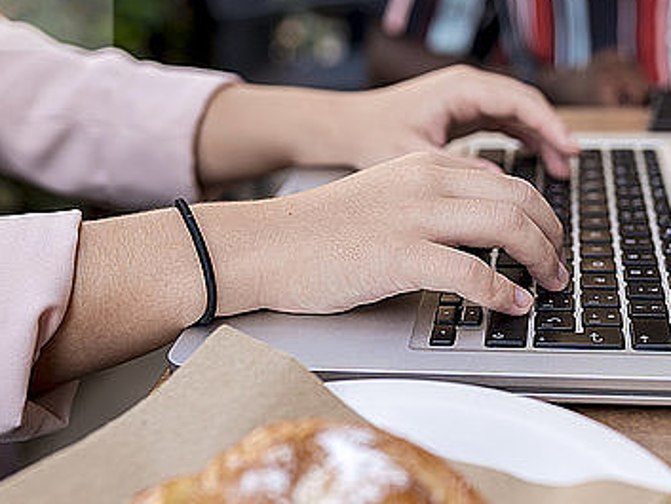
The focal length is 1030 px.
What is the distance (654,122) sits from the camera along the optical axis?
3.32 ft

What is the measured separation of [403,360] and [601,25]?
3.68 feet

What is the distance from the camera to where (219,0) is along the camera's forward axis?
2.28 metres

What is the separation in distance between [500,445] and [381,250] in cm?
16

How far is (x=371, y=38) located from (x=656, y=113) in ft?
2.56

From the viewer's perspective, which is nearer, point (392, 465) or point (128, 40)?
point (392, 465)

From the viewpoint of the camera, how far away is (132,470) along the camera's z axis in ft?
1.42

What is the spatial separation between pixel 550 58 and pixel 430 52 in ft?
0.60

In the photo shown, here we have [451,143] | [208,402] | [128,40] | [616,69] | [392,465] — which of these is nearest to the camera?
[392,465]

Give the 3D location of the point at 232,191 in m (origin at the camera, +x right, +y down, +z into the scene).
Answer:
(-0.10, -0.06, 1.02)

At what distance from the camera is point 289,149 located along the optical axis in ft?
3.05

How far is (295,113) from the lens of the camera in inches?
36.7

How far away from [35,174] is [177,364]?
1.75ft

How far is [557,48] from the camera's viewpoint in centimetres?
156

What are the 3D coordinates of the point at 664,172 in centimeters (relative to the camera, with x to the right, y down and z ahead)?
(27, -7, 85)

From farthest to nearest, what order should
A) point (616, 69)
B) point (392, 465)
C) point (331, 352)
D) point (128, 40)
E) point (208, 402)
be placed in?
point (128, 40) → point (616, 69) → point (331, 352) → point (208, 402) → point (392, 465)

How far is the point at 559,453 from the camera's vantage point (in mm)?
444

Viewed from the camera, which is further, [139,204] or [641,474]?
[139,204]

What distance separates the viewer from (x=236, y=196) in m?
1.02

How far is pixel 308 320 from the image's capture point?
23.3 inches

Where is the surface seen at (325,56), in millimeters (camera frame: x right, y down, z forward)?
(-25, -542, 2898)

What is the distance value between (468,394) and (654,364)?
0.11m

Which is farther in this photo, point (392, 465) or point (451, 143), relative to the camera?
point (451, 143)
